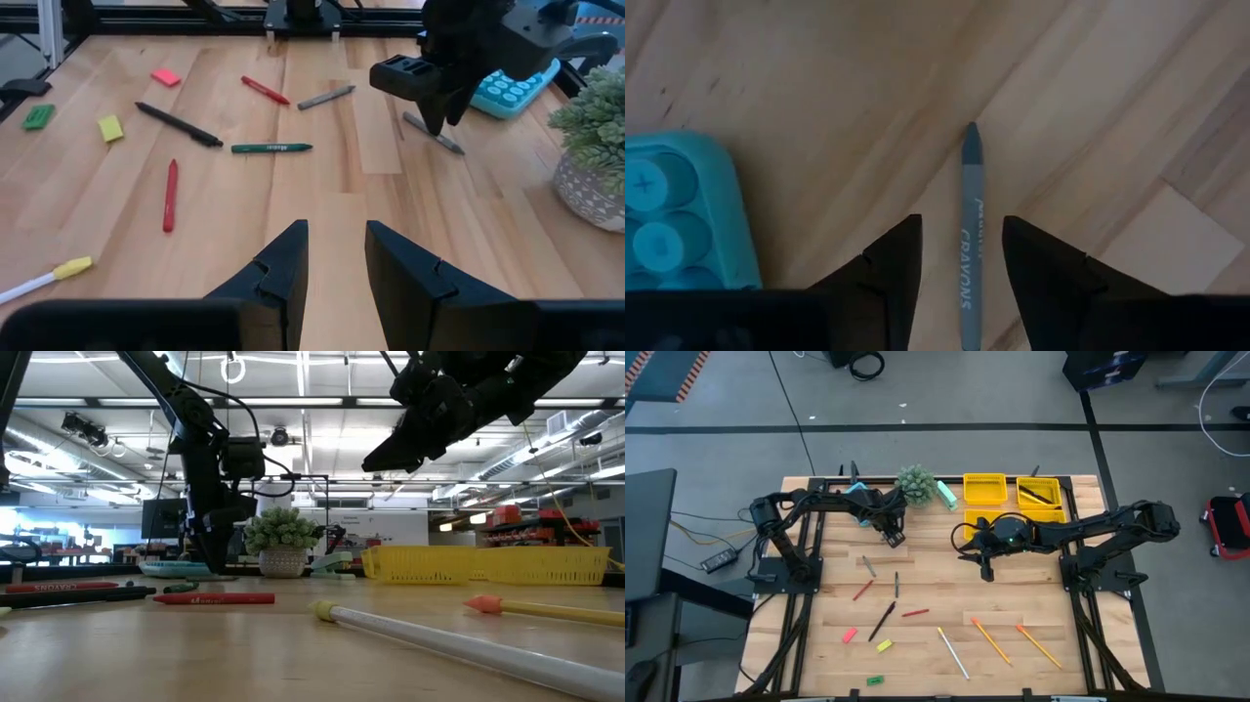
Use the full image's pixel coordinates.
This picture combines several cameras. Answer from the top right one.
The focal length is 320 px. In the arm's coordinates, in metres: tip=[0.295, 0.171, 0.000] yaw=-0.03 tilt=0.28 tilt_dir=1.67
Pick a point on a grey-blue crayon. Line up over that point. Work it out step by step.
Grey-blue crayon: pixel (973, 234)
Going straight down, the gripper lands at: (968, 228)
Offset right in the picture ≈ 0.002 m
Offset up in the picture ≈ -0.002 m
Picture right, in the arm's axes = (cos(yaw), sin(yaw)) = (cos(-0.03), sin(-0.03)) = (1.000, -0.030)
Picture up, in the arm's axes = (-sin(yaw), cos(yaw)) = (0.030, 1.000)
Move = offset right * picture right + offset up * picture up = 0.002 * (1.000, -0.030) + (-0.002) * (0.030, 1.000) = (0.002, -0.002) m
Target = tip + move = (0.295, 0.171) + (0.002, -0.002) = (0.297, 0.169) m
Distance to move = sqrt(0.002^2 + (-0.002)^2) = 0.003 m
Lined up already (within 0.02 m)? 0.003 < 0.02, so yes
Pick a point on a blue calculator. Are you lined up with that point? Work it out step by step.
Blue calculator: pixel (674, 224)
Going straight down, the gripper lands at: (968, 228)
Offset right in the picture ≈ -0.090 m
Offset up in the picture ≈ 0.006 m
Picture right, in the arm's axes = (cos(yaw), sin(yaw)) = (cos(-0.03), sin(-0.03)) = (1.000, -0.030)
Picture up, in the arm's axes = (-sin(yaw), cos(yaw)) = (0.030, 1.000)
Move = offset right * picture right + offset up * picture up = -0.090 * (1.000, -0.030) + 0.006 * (0.030, 1.000) = (-0.090, 0.009) m
Target = tip + move = (0.295, 0.171) + (-0.090, 0.009) = (0.205, 0.180) m
Distance to move = sqrt((-0.090)^2 + 0.009^2) = 0.090 m
Lined up (within 0.02 m)? 0.090 >= 0.02, so no
